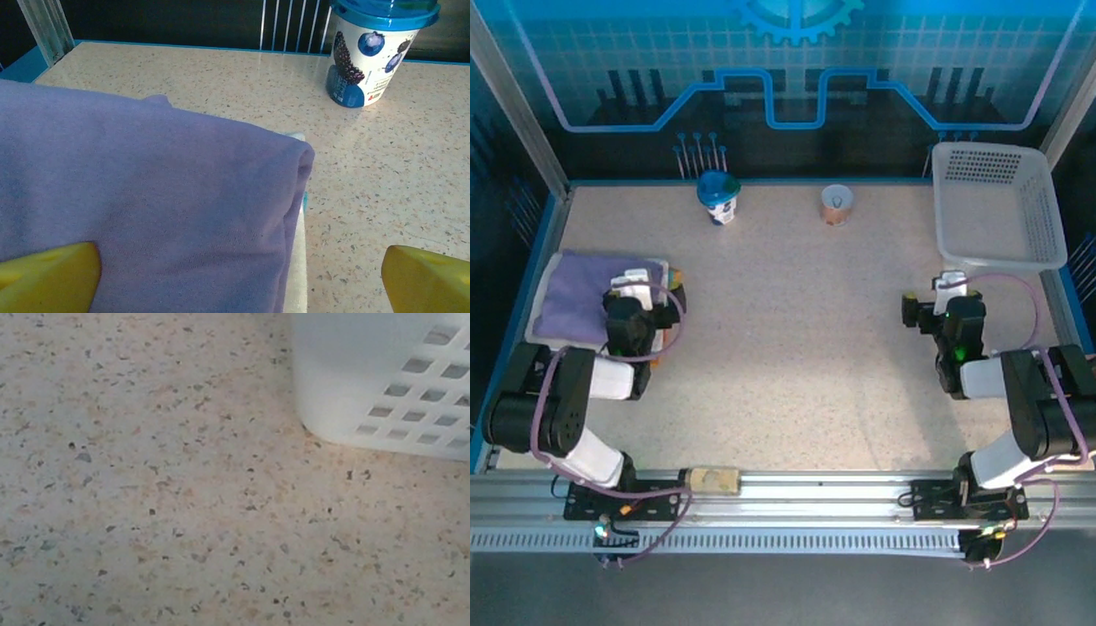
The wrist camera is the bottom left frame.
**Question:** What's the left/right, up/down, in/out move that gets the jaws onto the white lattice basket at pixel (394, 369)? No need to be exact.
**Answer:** 61 millimetres to the right, then 10 millimetres up, then 85 millimetres forward

